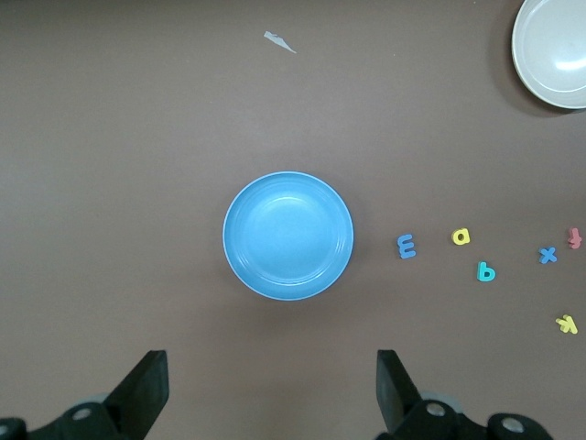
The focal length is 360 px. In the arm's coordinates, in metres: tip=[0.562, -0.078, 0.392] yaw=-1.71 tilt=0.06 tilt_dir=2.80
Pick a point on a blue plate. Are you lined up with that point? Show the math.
Blue plate: at (287, 224)
Spot straight below the gripper: (292, 227)
Offset right in the image ≈ -0.007 m
Offset up in the image ≈ 0.005 m
Image right, in the arm's axes = (cos(yaw), sin(yaw)) = (cos(-1.71), sin(-1.71)) = (-0.139, -0.990)
Image up, in the arm's axes = (-sin(yaw), cos(yaw)) = (0.990, -0.139)
Move = offset right × image right + offset up × image up = -0.007 × (-0.139, -0.990) + 0.005 × (0.990, -0.139) = (0.006, 0.006) m
Goal = tip + move = (0.562, -0.078) + (0.006, 0.006) = (0.568, -0.072) m
Distance to move = √(0.006² + 0.006²) = 0.008 m
Lined up (within 0.02 m)? 0.008 < 0.02, so yes
